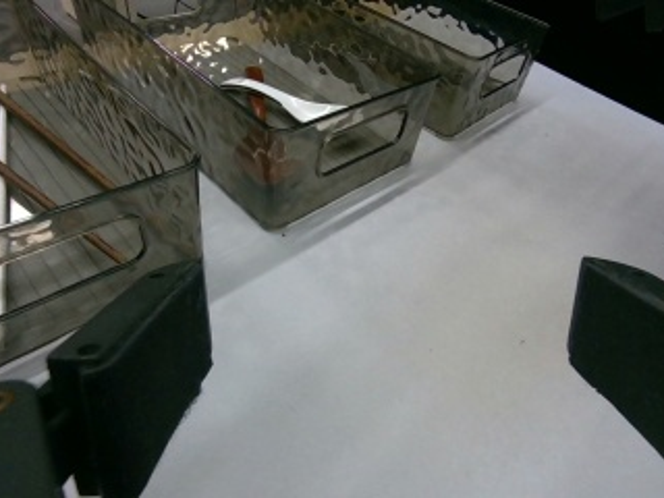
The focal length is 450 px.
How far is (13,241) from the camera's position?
0.174 metres

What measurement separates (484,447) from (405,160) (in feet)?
0.732

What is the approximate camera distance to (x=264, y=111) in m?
0.377

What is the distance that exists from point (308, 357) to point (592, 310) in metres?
0.168

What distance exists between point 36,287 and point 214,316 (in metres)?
0.092

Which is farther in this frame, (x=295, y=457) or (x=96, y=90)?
(x=96, y=90)

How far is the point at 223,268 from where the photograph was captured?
268 millimetres

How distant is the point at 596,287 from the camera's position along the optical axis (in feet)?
0.281

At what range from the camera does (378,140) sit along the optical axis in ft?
1.238

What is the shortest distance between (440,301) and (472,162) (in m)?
0.164

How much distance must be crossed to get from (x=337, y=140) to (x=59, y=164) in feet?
0.647

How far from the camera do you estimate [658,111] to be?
58.5 centimetres

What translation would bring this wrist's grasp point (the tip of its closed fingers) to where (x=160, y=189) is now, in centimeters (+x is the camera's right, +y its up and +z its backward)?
(-9.2, 3.4, -9.3)

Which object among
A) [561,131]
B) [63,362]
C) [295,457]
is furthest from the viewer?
[561,131]

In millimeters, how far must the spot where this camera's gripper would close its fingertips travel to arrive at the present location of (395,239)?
195

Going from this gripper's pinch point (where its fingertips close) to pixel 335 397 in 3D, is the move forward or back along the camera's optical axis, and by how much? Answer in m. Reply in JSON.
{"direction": "forward", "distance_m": 0.110}

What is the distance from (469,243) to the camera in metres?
0.312

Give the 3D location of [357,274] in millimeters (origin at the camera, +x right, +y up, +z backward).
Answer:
(16, -16, -280)

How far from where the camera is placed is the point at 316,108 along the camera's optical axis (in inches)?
14.92

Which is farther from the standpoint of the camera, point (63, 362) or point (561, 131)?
point (561, 131)

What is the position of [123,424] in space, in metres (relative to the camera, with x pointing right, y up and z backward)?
(-0.031, -0.026, -0.068)

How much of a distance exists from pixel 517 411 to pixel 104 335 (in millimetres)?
218

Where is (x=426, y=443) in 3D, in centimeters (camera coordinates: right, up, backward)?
(4.5, -9.3, -21.3)

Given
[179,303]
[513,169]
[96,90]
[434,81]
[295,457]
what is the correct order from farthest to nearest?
[513,169] > [434,81] > [96,90] > [295,457] > [179,303]

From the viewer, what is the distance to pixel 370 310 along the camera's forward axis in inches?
10.30

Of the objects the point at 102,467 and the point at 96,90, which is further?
the point at 96,90

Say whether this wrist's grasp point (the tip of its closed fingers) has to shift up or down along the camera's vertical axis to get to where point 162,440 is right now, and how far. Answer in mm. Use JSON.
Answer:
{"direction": "down", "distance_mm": 26}
